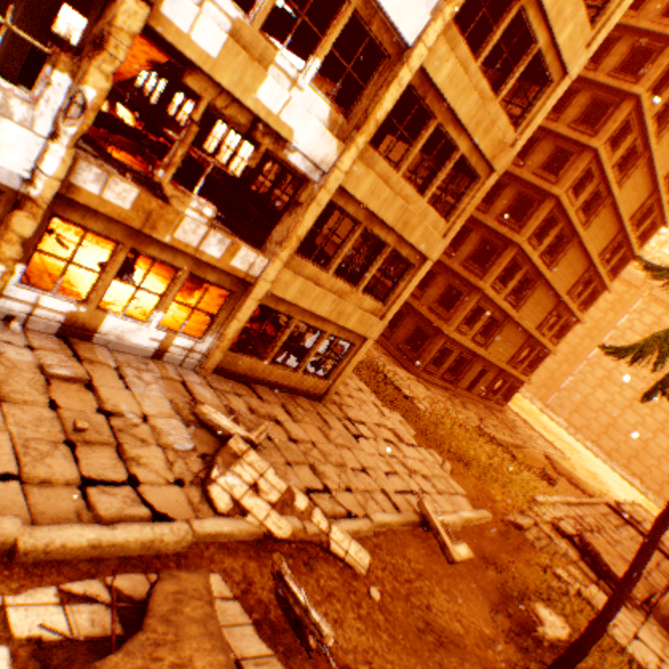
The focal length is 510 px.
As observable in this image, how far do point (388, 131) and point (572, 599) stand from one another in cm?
1559

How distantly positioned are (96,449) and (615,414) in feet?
205

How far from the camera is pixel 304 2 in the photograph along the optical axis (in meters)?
14.3

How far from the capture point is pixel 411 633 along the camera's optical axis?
885 centimetres

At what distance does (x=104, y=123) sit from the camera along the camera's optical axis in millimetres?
17245

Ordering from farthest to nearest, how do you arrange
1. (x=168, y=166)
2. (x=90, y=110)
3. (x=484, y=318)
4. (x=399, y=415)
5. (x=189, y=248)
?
(x=484, y=318), (x=399, y=415), (x=189, y=248), (x=168, y=166), (x=90, y=110)

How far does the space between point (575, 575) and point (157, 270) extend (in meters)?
16.4

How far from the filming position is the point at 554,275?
33.5 meters

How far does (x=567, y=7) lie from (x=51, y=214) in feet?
41.4

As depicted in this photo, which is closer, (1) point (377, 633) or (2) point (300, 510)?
(1) point (377, 633)

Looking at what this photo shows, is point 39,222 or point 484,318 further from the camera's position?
point 484,318

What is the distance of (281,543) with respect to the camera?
896 centimetres

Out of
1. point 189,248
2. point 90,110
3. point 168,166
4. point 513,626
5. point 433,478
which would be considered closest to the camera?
point 90,110

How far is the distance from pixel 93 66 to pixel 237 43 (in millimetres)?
2499

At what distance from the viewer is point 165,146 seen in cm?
2074

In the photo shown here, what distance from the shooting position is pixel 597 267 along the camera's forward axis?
35579 millimetres

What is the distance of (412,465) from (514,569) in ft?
14.1

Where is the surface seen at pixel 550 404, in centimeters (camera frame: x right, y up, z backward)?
(2703, -903, -6298)

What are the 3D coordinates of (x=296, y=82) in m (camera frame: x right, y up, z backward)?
(-0.72, 4.78, -10.23)

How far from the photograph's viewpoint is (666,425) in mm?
55024

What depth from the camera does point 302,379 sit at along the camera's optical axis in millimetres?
15483

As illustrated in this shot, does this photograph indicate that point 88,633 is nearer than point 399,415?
Yes

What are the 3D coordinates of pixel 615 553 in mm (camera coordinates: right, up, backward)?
(10699, -8367, -18647)
